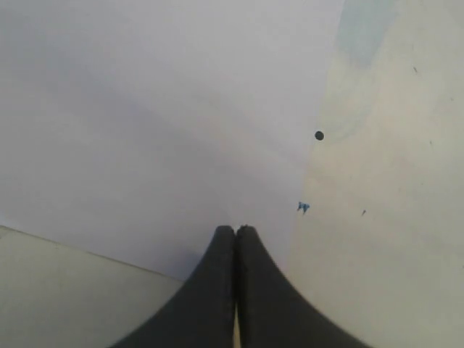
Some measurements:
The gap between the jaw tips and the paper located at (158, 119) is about 0.055 m.
